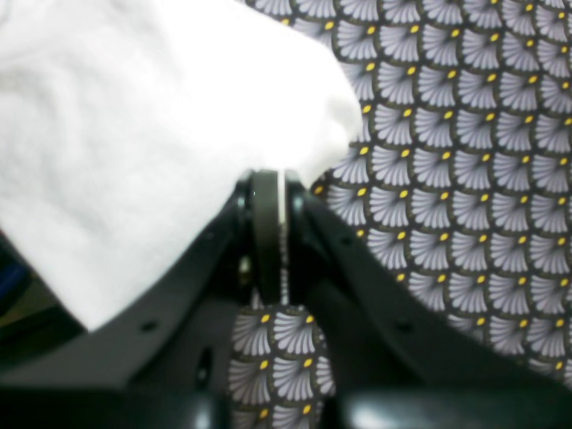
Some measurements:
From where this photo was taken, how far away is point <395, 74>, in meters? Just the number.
0.210
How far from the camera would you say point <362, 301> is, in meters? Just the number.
0.064
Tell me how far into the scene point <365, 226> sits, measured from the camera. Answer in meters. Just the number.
0.205
